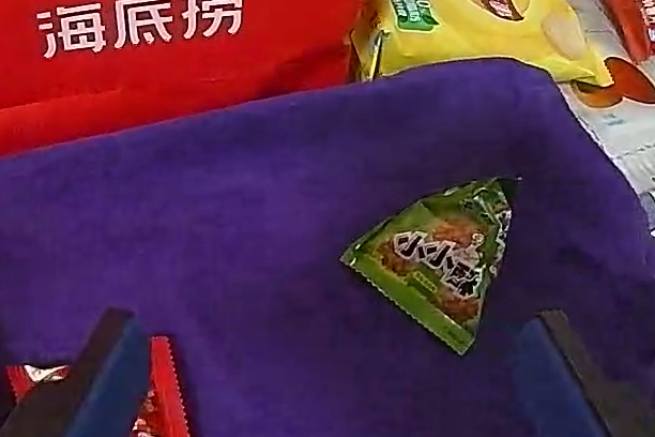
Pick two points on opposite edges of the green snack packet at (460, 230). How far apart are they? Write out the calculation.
True size ≈ 7.6 cm
Edge pixels: (400, 308), (500, 180)
Size in the image = √((500 - 400)² + (308 - 180)²) = 162 px
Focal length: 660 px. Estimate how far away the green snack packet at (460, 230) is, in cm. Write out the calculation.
Distance = focal length · true size / size in the image = 660 · 7.6 / 162 = 31.0 cm
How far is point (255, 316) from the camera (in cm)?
29.1
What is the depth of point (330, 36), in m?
0.331
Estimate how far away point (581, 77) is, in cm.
43.0
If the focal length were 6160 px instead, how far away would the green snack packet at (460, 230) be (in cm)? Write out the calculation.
Distance = focal length · true size / size in the image = 6160 · 7.6 / 162 = 289.0 cm
